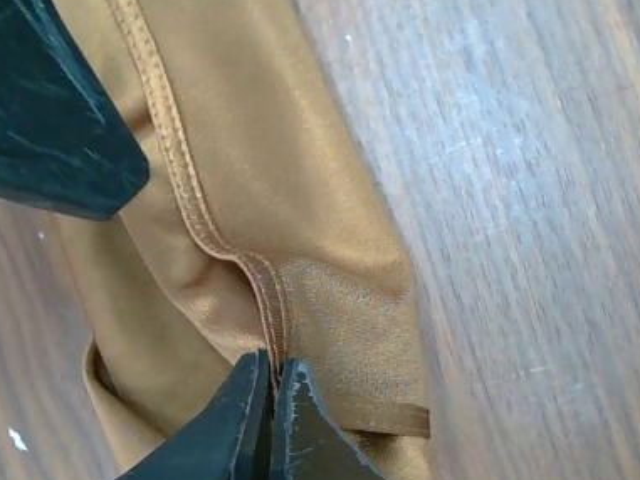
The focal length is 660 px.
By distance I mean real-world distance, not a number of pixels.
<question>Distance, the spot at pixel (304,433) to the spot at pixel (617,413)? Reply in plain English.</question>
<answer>Measured point to point, the spot at pixel (304,433) and the spot at pixel (617,413) are 5.1 in apart.</answer>
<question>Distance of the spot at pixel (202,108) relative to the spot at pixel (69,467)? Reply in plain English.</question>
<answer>Measured point to point, the spot at pixel (69,467) and the spot at pixel (202,108) are 4.8 in apart.</answer>
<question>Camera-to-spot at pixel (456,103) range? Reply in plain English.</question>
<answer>The distance from the camera to the spot at pixel (456,103) is 7.9 in.</answer>
